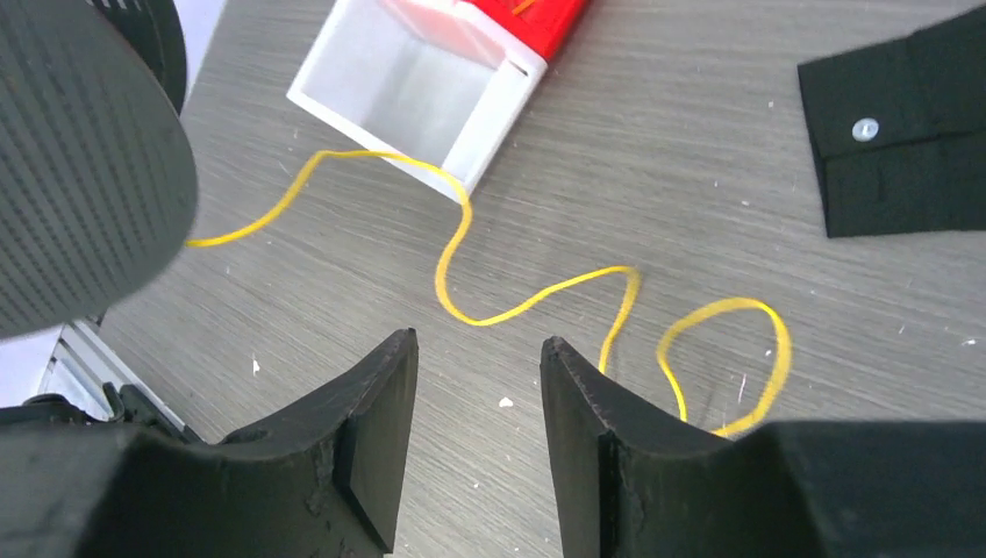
Euclidean distance to the dark grey perforated spool at column 97, row 163 from fingertips: 0.12 m
left or right the black cloth at column 901, row 180: Right
the black cloth at column 901, row 180 camera distance: 0.26 m
